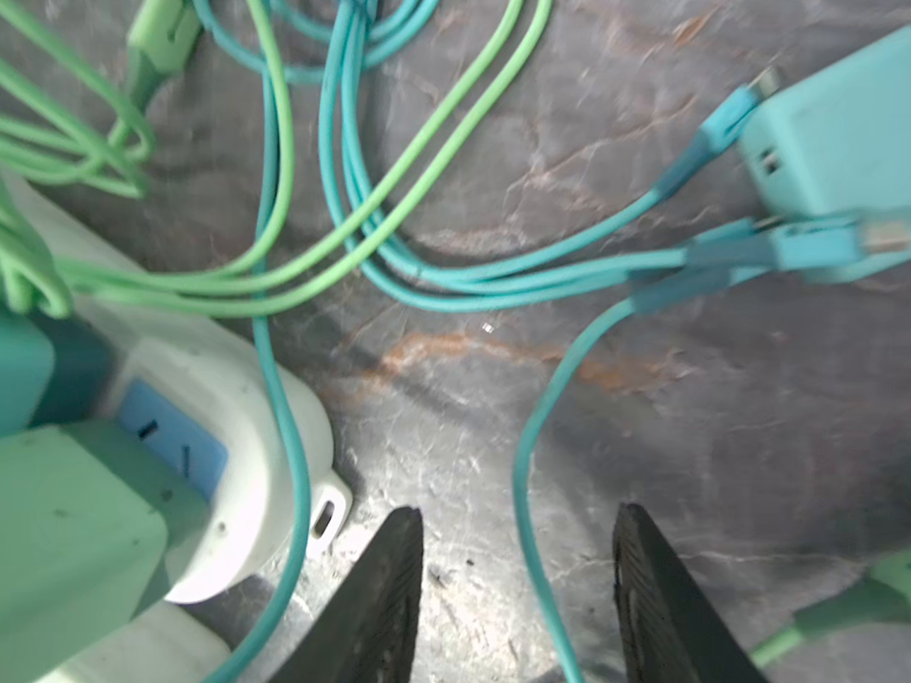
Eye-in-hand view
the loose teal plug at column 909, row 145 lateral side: right
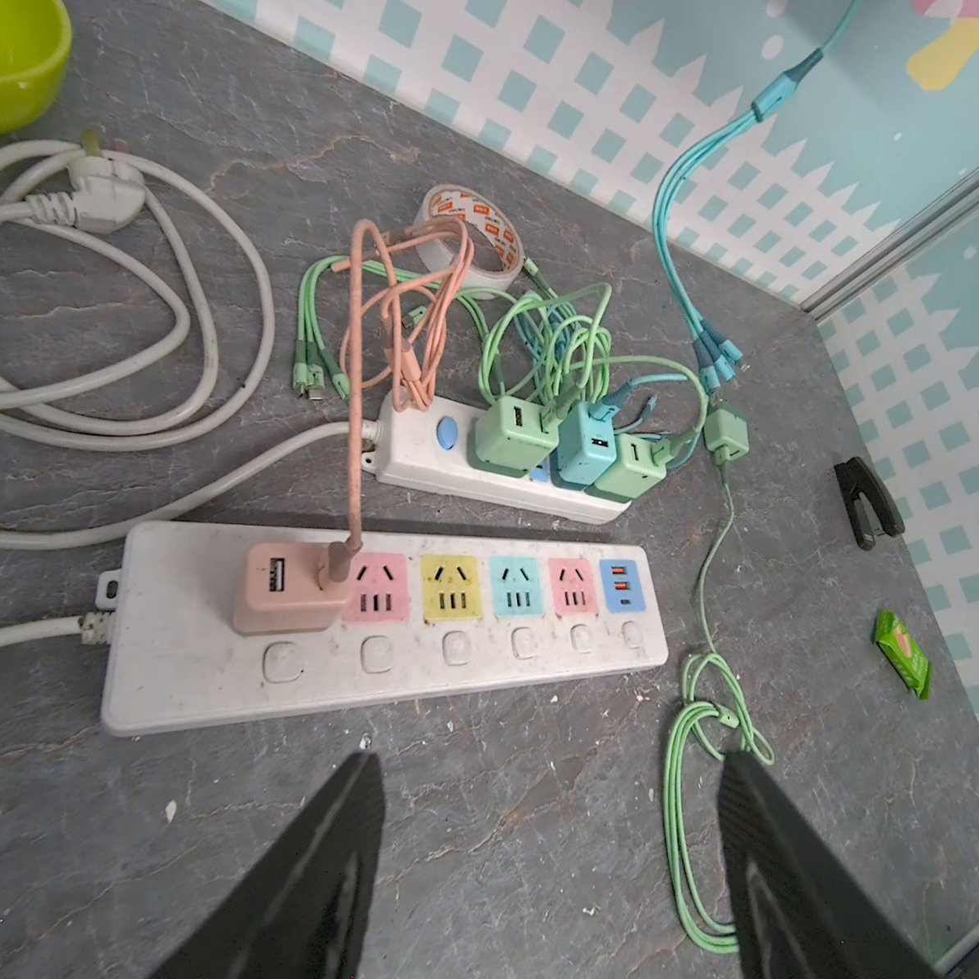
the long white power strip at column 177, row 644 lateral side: left
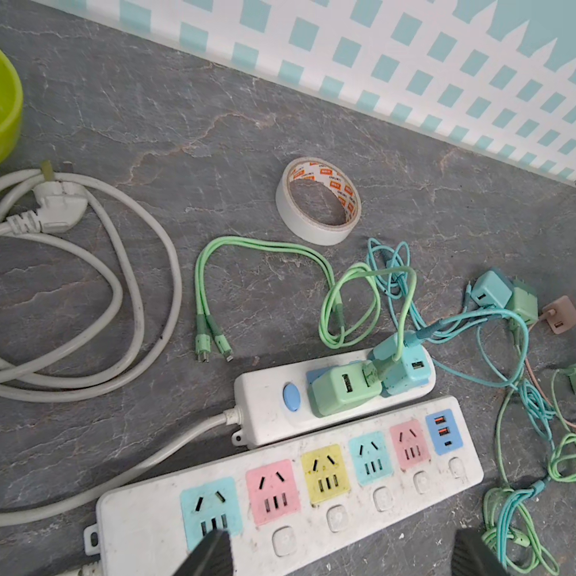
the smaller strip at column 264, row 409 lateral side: left
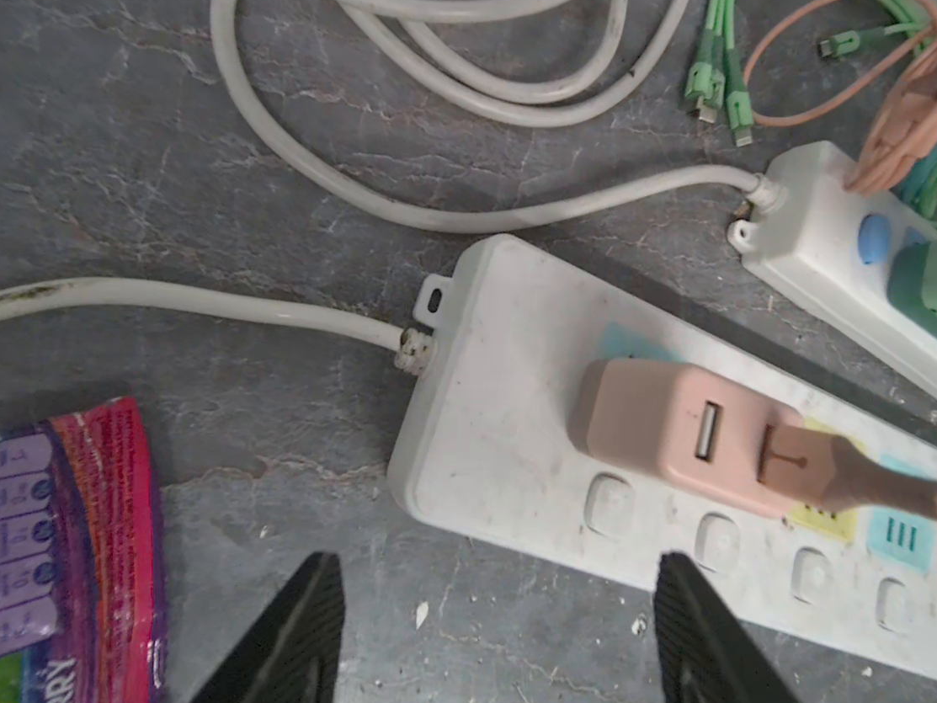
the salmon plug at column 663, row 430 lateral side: right
